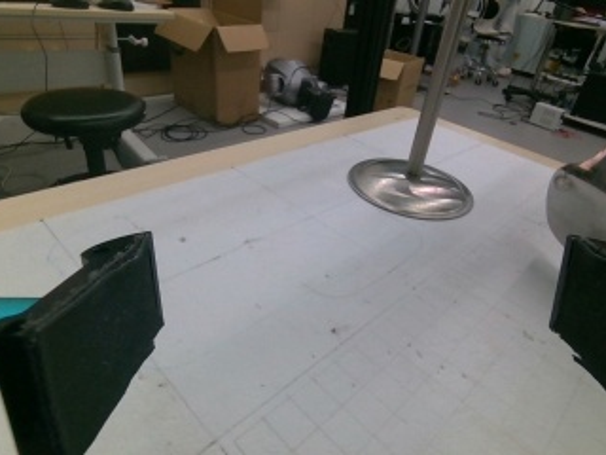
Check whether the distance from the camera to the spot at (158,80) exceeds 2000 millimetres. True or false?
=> true
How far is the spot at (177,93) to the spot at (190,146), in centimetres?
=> 62.6 centimetres
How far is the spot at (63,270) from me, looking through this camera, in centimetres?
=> 30.9 centimetres
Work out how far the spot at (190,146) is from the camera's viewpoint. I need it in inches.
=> 81.7 inches
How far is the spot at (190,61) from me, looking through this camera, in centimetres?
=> 228.6 centimetres
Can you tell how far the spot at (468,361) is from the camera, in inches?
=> 10.9 inches
